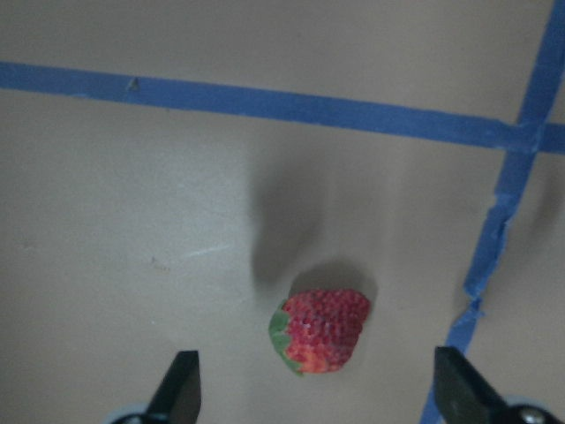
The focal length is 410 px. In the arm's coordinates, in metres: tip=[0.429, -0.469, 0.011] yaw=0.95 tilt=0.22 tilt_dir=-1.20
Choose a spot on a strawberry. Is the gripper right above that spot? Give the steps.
Strawberry: at (316, 326)
Where the gripper would land: (314, 361)
Gap right in the image ≈ 0.001 m
Gap up in the image ≈ 0.021 m
Image right, in the arm's axes = (cos(yaw), sin(yaw)) = (cos(0.95), sin(0.95)) = (0.582, 0.813)
Image up, in the arm's axes = (-sin(yaw), cos(yaw)) = (-0.813, 0.582)
Move = gap right × image right + gap up × image up = 0.001 × (0.582, 0.813) + 0.021 × (-0.813, 0.582) = (-0.016, 0.013) m
Goal = tip + move = (0.429, -0.469) + (-0.016, 0.013) = (0.413, -0.456) m
Length of the move = √((-0.016)² + 0.013²) = 0.021 m
Lined up (within 0.02 m)? 0.021 ≥ 0.02, so no
